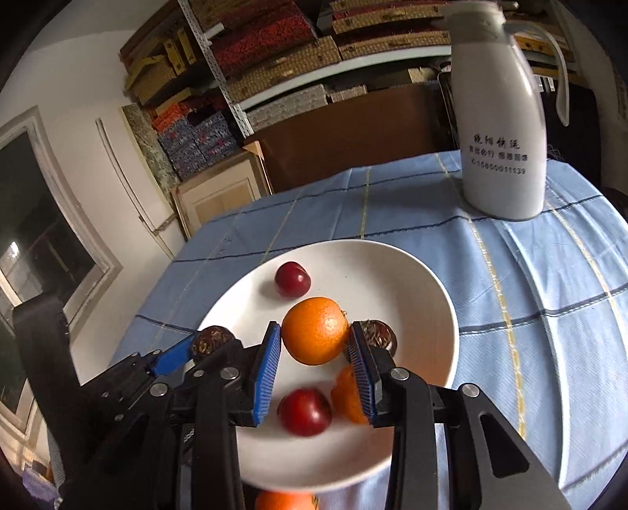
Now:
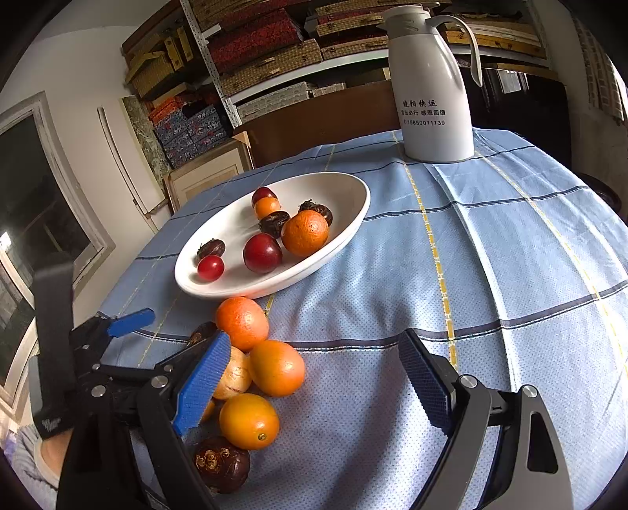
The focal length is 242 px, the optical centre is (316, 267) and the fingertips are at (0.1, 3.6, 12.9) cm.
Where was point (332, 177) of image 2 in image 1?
[384, 254]
